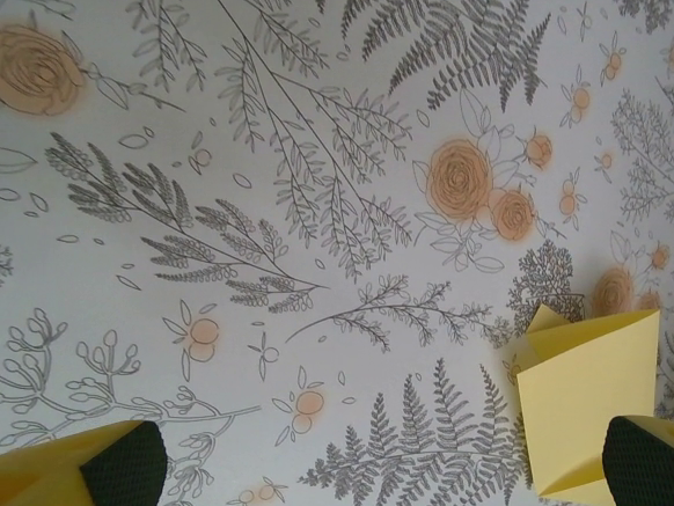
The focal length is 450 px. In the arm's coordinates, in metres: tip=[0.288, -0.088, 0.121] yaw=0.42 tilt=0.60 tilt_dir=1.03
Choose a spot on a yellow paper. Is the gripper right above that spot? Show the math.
Yellow paper: at (593, 375)
Going straight down, the gripper lands at: (254, 330)
Error right in the picture ≈ 0.182 m
Error up in the picture ≈ -0.045 m
Picture right, in the arm's axes = (cos(yaw), sin(yaw)) = (cos(0.42), sin(0.42)) = (0.913, 0.408)
Picture up, in the arm's axes = (-sin(yaw), cos(yaw)) = (-0.408, 0.913)
Move = error right * picture right + error up * picture up = 0.182 * (0.913, 0.408) + (-0.045) * (-0.408, 0.913) = (0.185, 0.033) m
New position = tip + move = (0.288, -0.088) + (0.185, 0.033) = (0.473, -0.055) m
Distance to move = sqrt(0.185^2 + 0.033^2) = 0.188 m
Lined up (within 0.02 m)? 0.188 >= 0.02, so no
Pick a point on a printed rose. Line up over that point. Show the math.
Printed rose: at (42, 81)
Going straight down, the gripper lands at: (254, 330)
Error right in the picture ≈ -0.065 m
Error up in the picture ≈ 0.092 m
Picture right, in the arm's axes = (cos(yaw), sin(yaw)) = (cos(0.42), sin(0.42)) = (0.913, 0.408)
Picture up, in the arm's axes = (-sin(yaw), cos(yaw)) = (-0.408, 0.913)
Move = error right * picture right + error up * picture up = -0.065 * (0.913, 0.408) + 0.092 * (-0.408, 0.913) = (-0.097, 0.057) m
New position = tip + move = (0.288, -0.088) + (-0.097, 0.057) = (0.191, -0.031) m
Distance to move = sqrt((-0.097)^2 + 0.057^2) = 0.113 m
Lined up before the move (within 0.02 m)? 0.113 >= 0.02, so no
